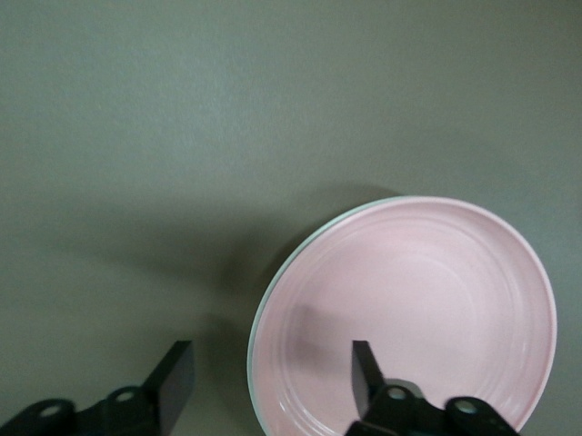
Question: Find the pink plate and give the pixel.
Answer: 409,309

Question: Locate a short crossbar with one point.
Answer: I'd need a view that shows the short crossbar, and this one doesn't.

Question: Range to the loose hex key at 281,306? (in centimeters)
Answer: I can't find the loose hex key in this picture.

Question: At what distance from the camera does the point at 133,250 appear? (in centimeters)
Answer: about 20 cm

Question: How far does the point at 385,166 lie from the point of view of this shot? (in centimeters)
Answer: about 23 cm

